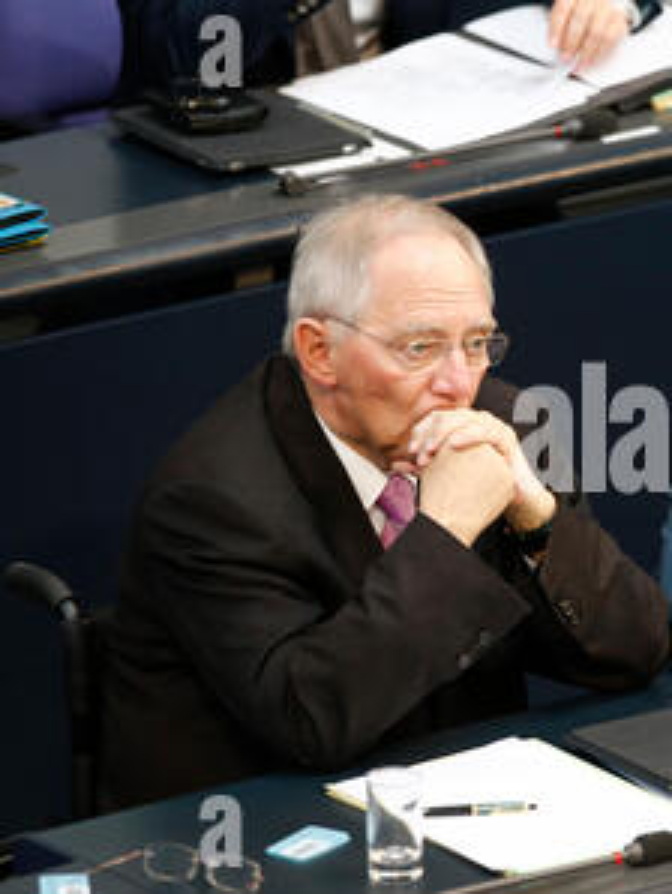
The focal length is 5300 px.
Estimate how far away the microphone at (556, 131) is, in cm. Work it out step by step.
Edges: (478, 147), (614, 111)
True size across the line of sight ≈ 22.7 cm
Apparent size = √((614 - 478)² + (147 - 111)²) = 141 px
Depth = focal length · true size / apparent size = 5300 · 22.7 / 141 = 853.3 cm
